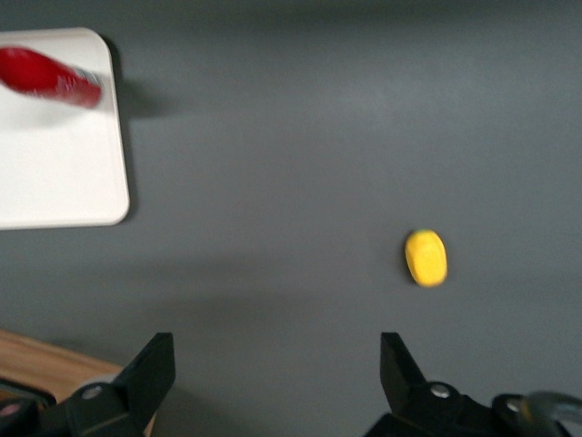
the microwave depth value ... Not in view.
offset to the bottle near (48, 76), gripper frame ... 265 mm to the left / 180 mm up / 253 mm forward.
